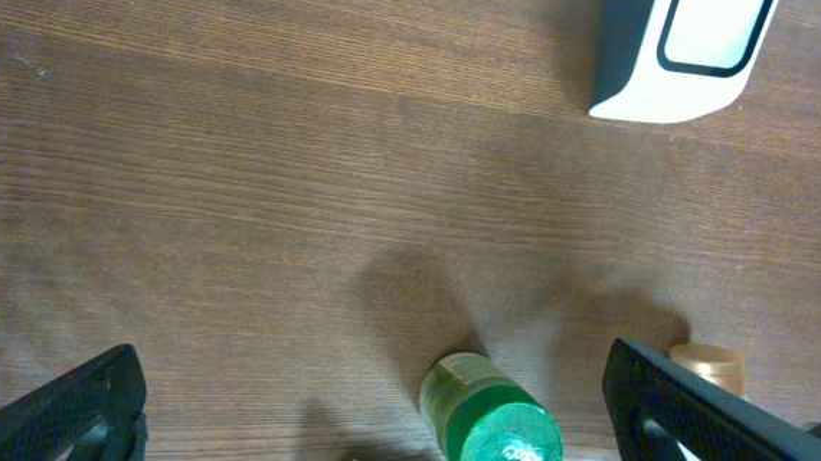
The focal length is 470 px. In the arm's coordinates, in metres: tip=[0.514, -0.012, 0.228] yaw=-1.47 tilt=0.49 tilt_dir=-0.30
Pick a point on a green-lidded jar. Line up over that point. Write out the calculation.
Green-lidded jar: pixel (493, 425)
Where the gripper would land: (307, 246)
Offset right in the picture ≈ 0.104 m
Offset up in the picture ≈ -0.097 m
Picture right, in the arm's axes = (cos(yaw), sin(yaw)) = (cos(-1.47), sin(-1.47)) = (0.101, -0.995)
Picture up, in the arm's axes = (-sin(yaw), cos(yaw)) = (0.995, 0.101)
Move = offset right × picture right + offset up × picture up = 0.104 × (0.101, -0.995) + (-0.097) × (0.995, 0.101) = (-0.086, -0.113) m
Target = tip + move = (0.514, -0.012) + (-0.086, -0.113) = (0.428, -0.125) m
Distance to move = √((-0.086)² + (-0.113)²) = 0.142 m
Lined up before moving (within 0.02 m)? 0.142 ≥ 0.02, so no
